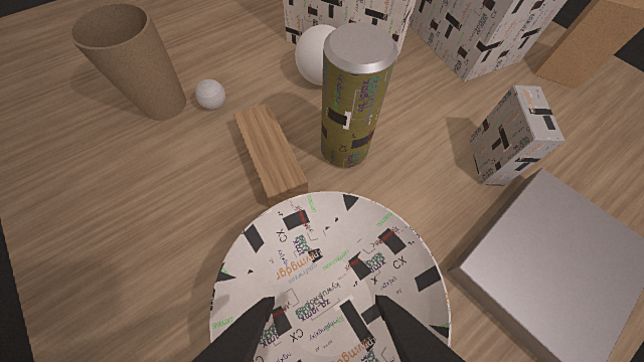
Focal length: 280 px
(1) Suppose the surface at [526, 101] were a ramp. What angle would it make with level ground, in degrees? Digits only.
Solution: 1
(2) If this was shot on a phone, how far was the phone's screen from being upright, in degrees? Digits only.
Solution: 63
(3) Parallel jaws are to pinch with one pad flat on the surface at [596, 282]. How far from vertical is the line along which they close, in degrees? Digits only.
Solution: 0
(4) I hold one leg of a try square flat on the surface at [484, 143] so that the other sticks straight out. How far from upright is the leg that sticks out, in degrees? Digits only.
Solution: 90
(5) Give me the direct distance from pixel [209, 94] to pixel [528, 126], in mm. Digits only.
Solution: 312
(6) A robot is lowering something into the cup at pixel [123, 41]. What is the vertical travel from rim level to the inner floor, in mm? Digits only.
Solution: 96
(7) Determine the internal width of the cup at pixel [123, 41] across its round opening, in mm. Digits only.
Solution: 63
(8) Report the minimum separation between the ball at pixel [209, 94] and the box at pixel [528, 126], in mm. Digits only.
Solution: 290
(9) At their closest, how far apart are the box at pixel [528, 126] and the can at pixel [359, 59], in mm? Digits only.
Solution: 119
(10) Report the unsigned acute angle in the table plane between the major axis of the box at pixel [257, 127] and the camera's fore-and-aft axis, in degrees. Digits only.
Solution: 27
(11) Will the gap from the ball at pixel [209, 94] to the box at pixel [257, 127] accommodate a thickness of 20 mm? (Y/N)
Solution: Y
